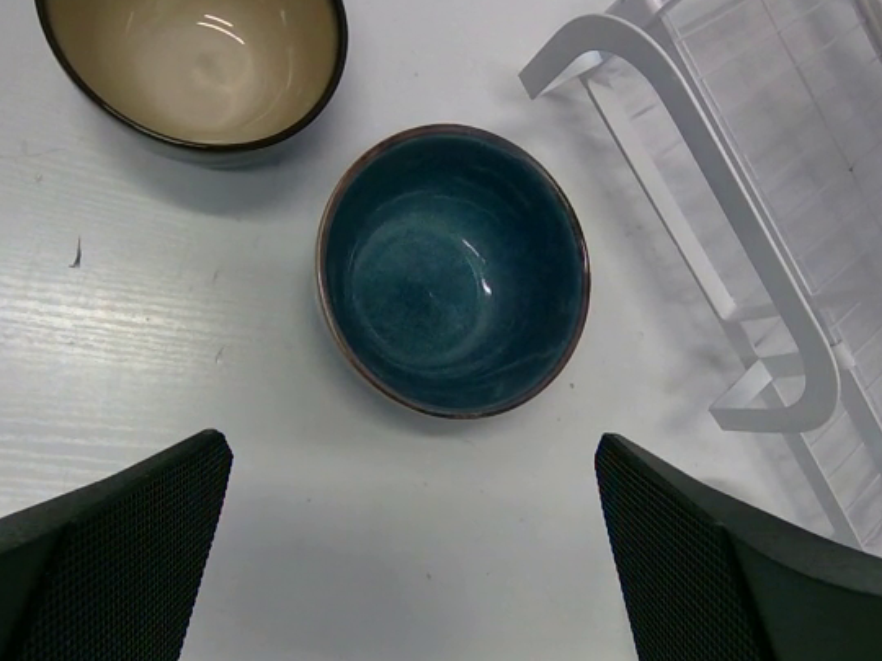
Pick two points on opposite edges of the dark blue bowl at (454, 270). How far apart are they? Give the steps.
Real size ≈ 13.8 cm
Edges: (453, 126), (453, 417)
Apparent size = 417 - 126 = 291 px
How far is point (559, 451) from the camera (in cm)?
38.7
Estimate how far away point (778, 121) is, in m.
0.476
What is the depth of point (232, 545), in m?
0.316
